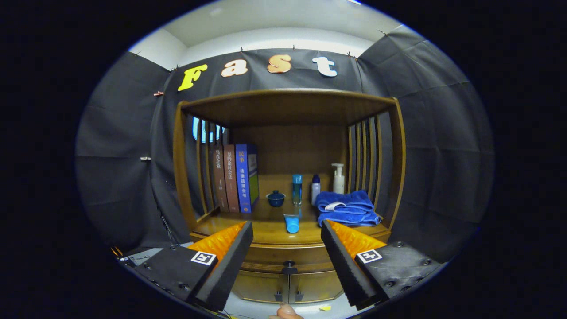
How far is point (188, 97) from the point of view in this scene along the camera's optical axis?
86.7 centimetres

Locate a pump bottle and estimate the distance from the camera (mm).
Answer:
[338,178], 523 mm

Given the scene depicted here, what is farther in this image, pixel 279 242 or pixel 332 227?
pixel 279 242

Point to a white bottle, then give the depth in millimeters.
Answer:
(315,188), 519 millimeters

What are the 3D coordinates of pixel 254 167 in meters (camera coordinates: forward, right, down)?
(0.571, -0.126, 0.008)

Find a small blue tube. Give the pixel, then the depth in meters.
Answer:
(291, 223), 0.359 meters

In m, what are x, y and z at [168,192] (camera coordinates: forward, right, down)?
(0.905, -0.994, 0.262)

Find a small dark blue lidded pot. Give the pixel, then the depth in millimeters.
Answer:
(275,198), 527 millimeters

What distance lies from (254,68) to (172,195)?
133.7 centimetres

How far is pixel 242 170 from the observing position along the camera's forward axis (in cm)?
46.8

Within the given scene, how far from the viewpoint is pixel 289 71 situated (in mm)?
854

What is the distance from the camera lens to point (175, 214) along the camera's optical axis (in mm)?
922

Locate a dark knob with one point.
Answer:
(289, 267)

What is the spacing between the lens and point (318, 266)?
0.973 feet

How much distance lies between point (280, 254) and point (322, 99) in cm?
44.2

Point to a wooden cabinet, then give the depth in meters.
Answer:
(288, 248), 0.281 meters

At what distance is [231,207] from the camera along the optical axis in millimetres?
477

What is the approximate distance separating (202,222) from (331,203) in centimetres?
39.3

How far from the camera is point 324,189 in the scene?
615 millimetres

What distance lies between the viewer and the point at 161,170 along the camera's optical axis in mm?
884

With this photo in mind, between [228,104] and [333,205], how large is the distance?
1.341ft

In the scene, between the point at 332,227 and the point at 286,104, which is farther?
the point at 286,104

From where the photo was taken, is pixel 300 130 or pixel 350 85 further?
pixel 350 85
